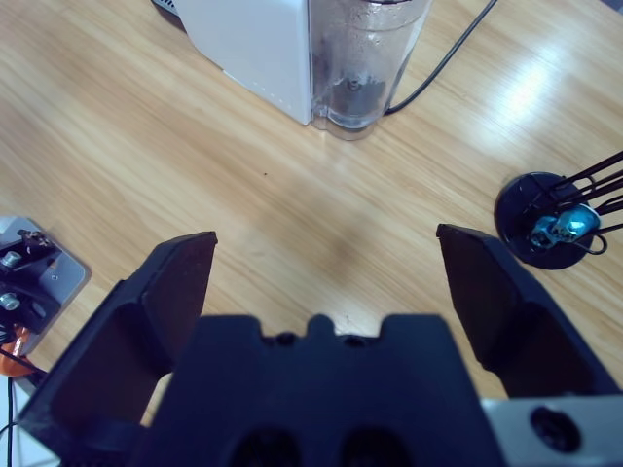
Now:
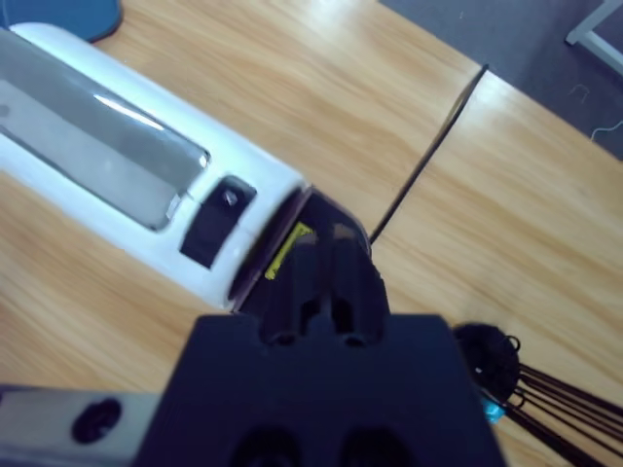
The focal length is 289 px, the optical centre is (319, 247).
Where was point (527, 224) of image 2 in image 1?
[587, 86]
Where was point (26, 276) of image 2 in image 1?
[67, 99]
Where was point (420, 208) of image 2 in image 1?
[476, 60]
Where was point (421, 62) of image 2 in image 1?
out of view
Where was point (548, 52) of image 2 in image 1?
hidden
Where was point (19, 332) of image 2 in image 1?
[48, 151]
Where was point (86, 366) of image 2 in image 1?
[112, 187]
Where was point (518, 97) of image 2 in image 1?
out of view
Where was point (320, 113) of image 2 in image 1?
out of view
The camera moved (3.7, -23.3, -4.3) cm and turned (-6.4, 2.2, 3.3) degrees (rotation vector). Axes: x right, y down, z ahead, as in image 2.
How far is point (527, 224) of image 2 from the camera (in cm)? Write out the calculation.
In image 1: (587, 86)
Lens distortion: too large to triangulate
Depth by eye ≈ 38.6 cm
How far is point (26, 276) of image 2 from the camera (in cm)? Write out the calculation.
In image 1: (67, 99)
Lens distortion: too large to triangulate
Depth by eye ≈ 35.0 cm
